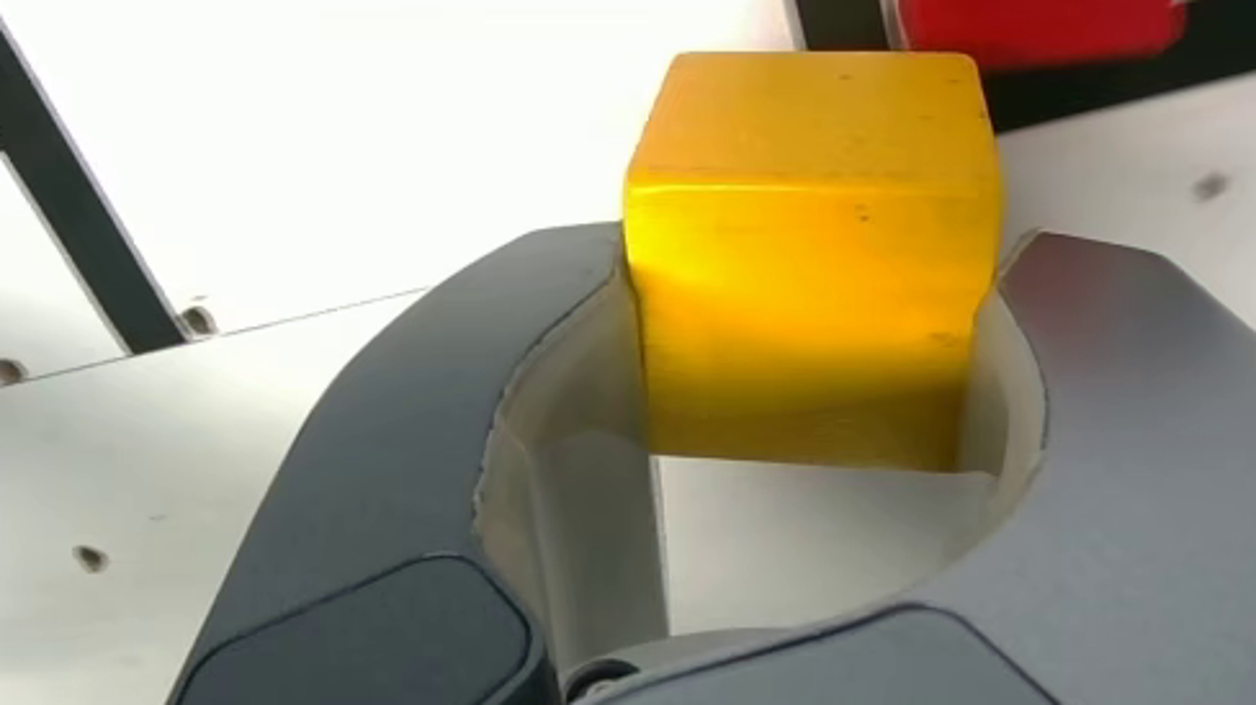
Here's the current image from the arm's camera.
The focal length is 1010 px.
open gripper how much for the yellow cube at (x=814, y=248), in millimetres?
39 millimetres
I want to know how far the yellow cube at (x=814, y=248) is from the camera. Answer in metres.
0.105 metres
